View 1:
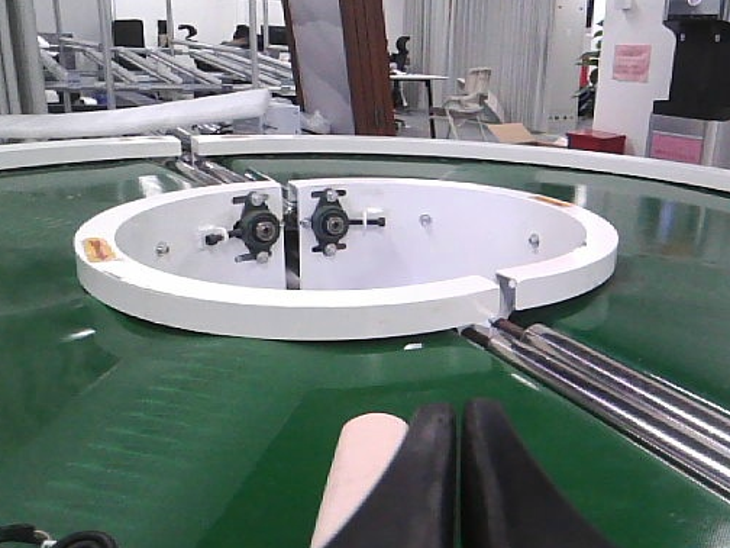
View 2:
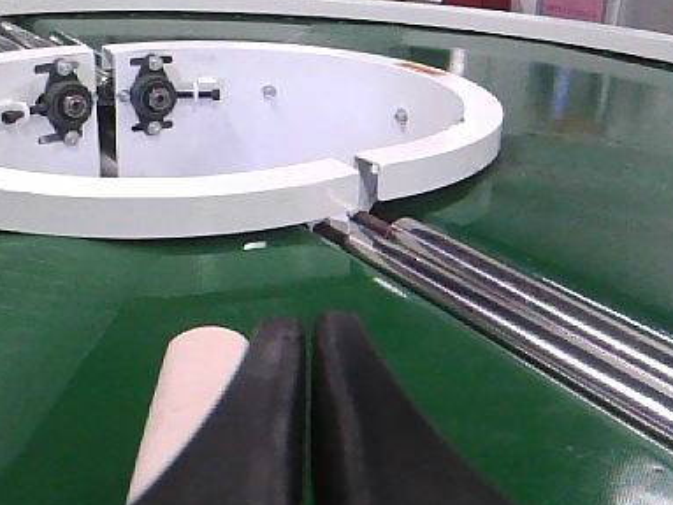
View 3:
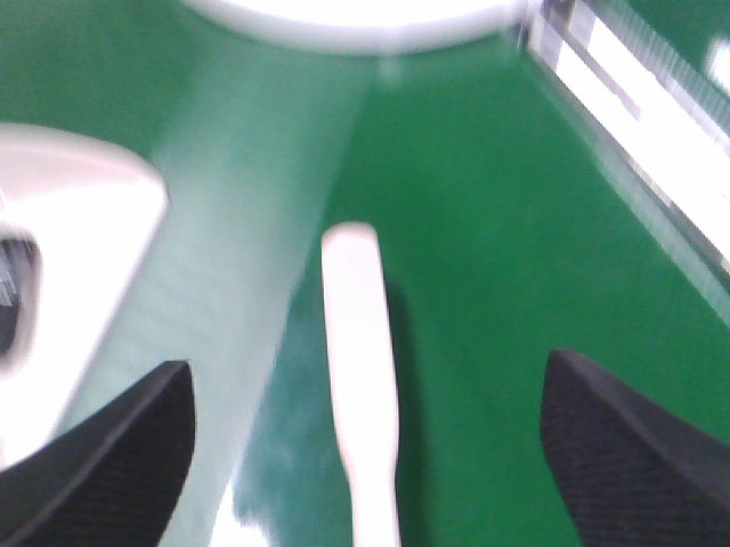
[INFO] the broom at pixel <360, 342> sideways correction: Left by 0.2 centimeters.
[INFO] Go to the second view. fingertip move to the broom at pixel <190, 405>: Left by 4.3 centimeters / down by 14.2 centimeters / forward by 18.4 centimeters.
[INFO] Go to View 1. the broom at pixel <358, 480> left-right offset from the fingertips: Left by 4.4 centimeters.
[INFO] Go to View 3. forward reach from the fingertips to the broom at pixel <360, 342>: 19.4 centimeters.
